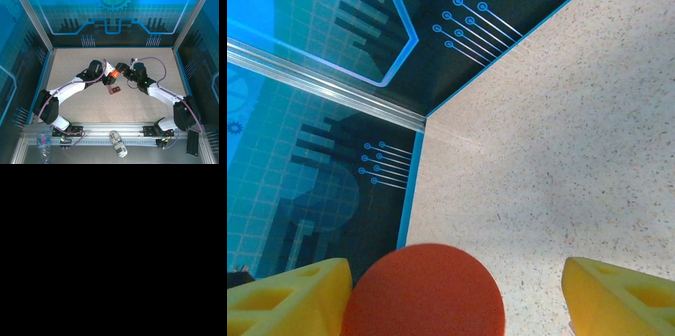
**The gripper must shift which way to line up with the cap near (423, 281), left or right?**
Left.

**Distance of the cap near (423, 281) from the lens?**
9.0 centimeters.

